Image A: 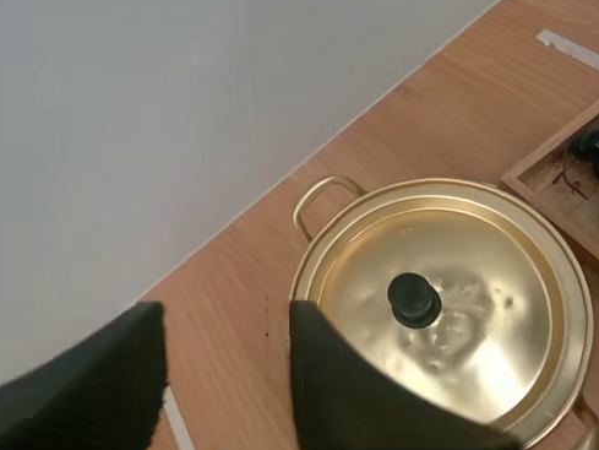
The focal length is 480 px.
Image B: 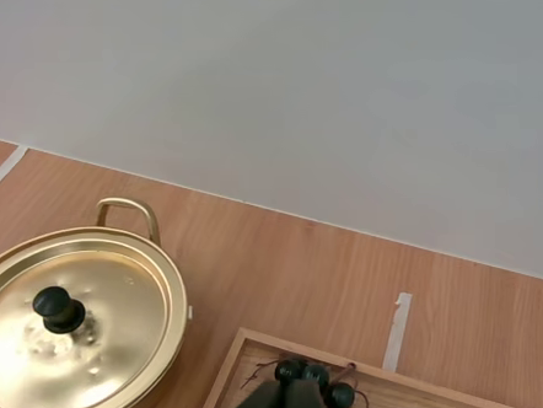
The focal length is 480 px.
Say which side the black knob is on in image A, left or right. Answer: Right
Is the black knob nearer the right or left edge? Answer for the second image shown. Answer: Left
